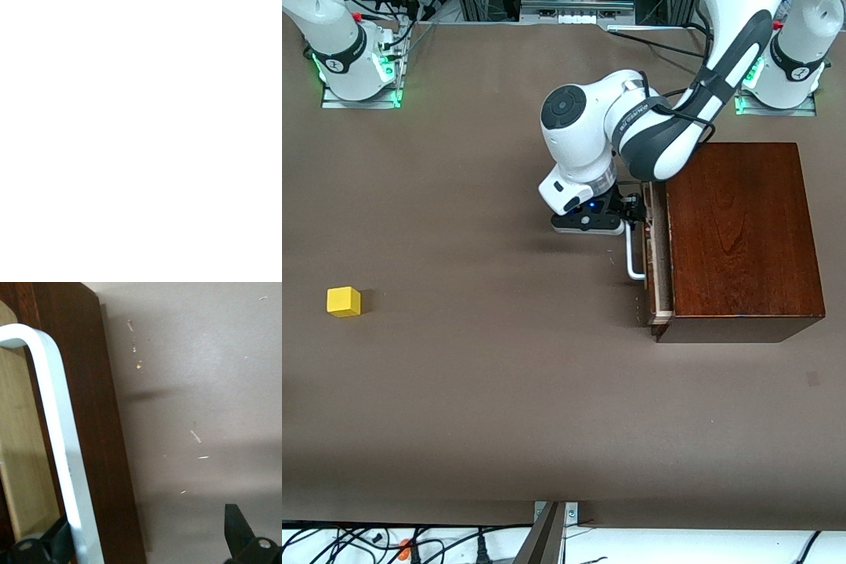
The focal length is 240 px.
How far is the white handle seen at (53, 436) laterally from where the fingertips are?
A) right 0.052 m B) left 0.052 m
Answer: B
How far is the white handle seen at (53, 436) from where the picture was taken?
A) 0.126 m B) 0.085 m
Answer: A
